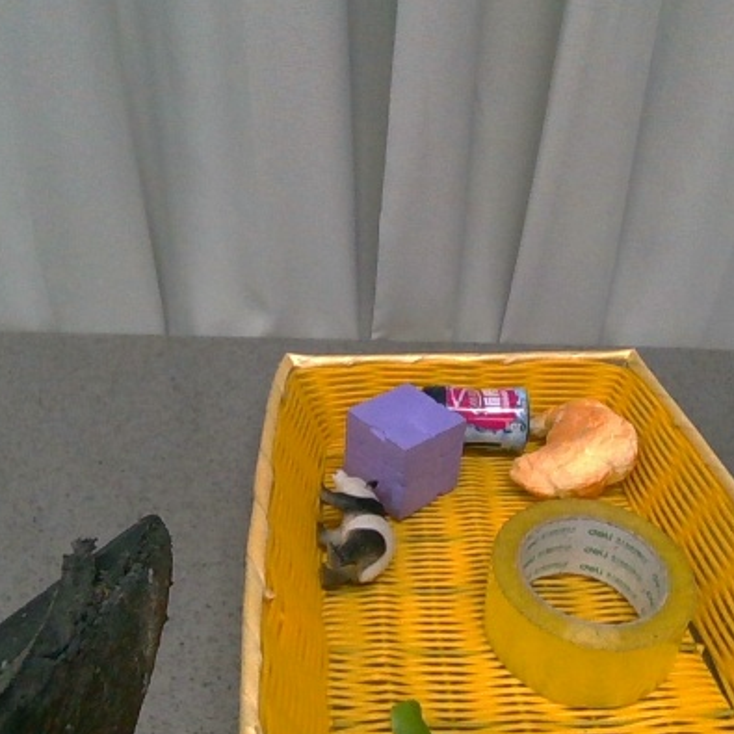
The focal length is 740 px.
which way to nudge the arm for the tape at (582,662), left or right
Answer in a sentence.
The lateral correction needed for the tape at (582,662) is to the right.

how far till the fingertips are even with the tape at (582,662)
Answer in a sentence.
Projected onto the approach axis, the distance from the fingertips to the tape at (582,662) comes to 0.176 meters.

